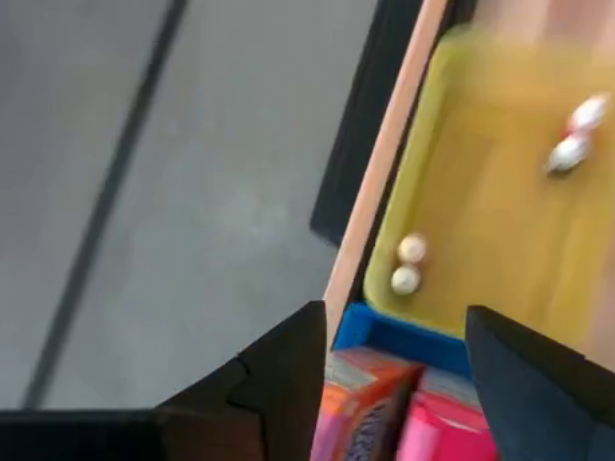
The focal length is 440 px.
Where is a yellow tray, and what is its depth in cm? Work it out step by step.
Location: (512, 223)
Endpoints: (402, 160), (614, 220)
Size in the image = √((614 - 402)² + (220 - 160)²) = 220 px
Physical size ≈ 15.6 cm
Distance from the camera = focal length × physical size / size in the image = 440 × 15.6 / 220 = 31.2 cm
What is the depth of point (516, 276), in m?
0.308
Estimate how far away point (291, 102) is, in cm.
128.1
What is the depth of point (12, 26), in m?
1.623
